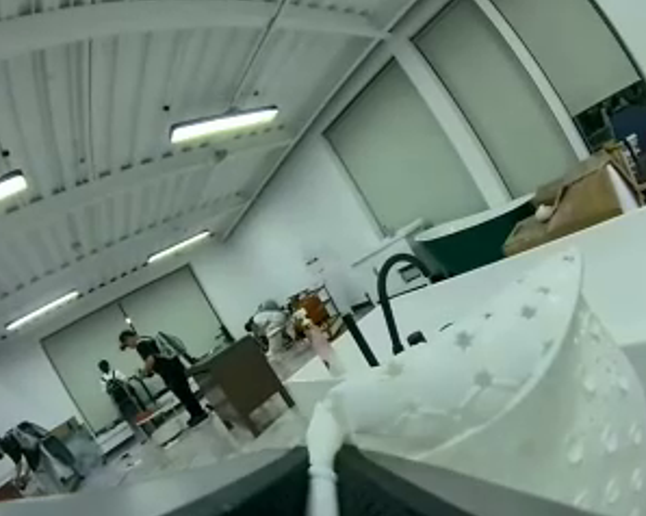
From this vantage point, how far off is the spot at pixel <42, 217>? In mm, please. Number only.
2706

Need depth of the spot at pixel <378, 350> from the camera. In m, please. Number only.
1.098

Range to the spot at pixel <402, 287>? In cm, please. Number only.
394.0

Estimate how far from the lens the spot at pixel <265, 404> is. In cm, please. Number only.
277.0

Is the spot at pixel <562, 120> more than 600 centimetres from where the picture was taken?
Nope.

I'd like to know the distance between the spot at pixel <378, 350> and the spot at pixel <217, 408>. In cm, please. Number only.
244.6

